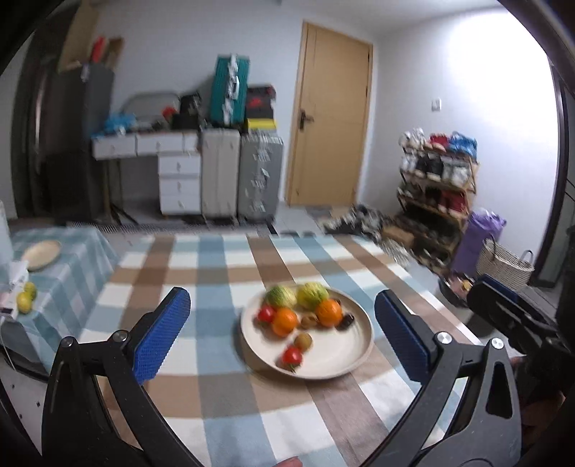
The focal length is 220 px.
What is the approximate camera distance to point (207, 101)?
1.743 meters

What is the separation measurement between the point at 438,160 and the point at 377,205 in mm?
1159

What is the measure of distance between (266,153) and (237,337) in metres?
1.579

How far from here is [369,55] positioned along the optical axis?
6.595 feet

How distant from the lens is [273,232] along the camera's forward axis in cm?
179.9

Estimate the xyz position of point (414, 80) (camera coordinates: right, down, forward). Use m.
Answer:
(1.364, -1.488, 1.600)

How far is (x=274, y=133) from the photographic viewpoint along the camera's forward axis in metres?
1.792

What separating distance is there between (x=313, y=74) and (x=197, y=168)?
160.3 cm

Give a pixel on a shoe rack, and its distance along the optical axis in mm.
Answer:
(442,185), 1314 mm

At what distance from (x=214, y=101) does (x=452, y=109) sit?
200.4 centimetres

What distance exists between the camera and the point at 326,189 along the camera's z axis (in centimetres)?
257.0

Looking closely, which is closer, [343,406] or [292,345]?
[343,406]

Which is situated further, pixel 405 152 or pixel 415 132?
pixel 405 152

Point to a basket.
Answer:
(503, 264)

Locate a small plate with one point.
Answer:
(39, 255)

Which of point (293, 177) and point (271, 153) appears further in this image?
point (293, 177)

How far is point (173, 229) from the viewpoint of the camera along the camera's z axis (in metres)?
1.621

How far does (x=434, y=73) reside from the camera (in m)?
1.335

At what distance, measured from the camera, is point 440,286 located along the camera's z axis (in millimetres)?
751

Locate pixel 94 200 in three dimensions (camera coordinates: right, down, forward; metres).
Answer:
(-1.682, -0.215, 1.446)
